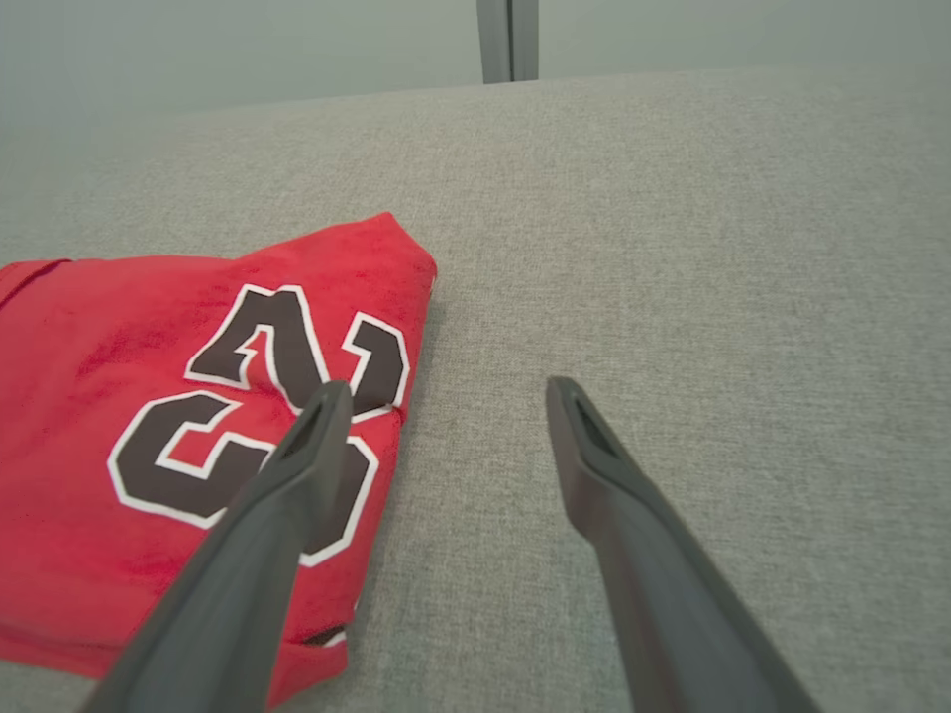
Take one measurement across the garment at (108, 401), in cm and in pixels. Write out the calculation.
Physical size ≈ 15.4 cm
Opposite edges: (59, 669), (136, 257)
Size in the image = √((136 − 59)² + (669 − 257)²) = 419 px
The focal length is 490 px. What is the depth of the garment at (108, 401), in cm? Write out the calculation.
Distance = focal length × physical size ÷ size in the image = 490 × 15.4 ÷ 419 = 18.0 cm
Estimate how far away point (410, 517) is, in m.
0.160
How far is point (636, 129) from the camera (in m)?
0.283
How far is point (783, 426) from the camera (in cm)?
15.6
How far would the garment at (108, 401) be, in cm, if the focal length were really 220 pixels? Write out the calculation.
Distance = focal length × physical size ÷ size in the image = 220 × 15.4 ÷ 419 = 8.1 cm
